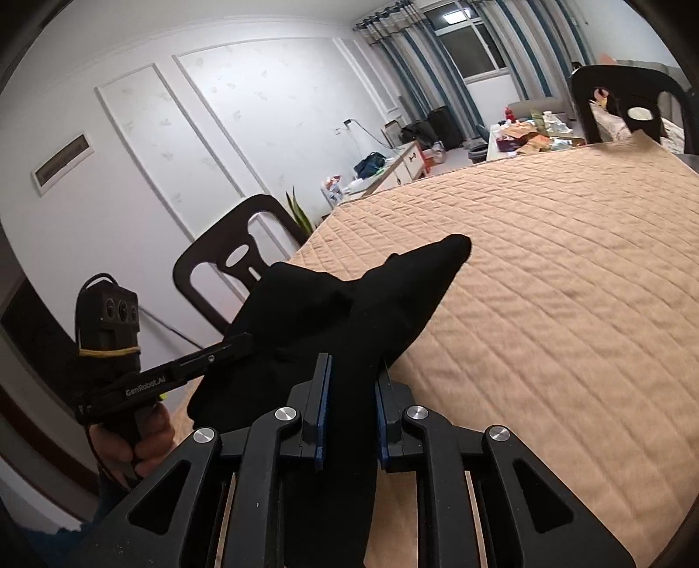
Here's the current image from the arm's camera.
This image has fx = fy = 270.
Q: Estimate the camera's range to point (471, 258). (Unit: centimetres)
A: 28.7 cm.
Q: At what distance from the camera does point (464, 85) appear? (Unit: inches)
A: 104.4 in.
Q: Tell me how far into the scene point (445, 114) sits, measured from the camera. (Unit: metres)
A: 2.906 m.
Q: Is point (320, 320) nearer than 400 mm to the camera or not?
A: Yes.
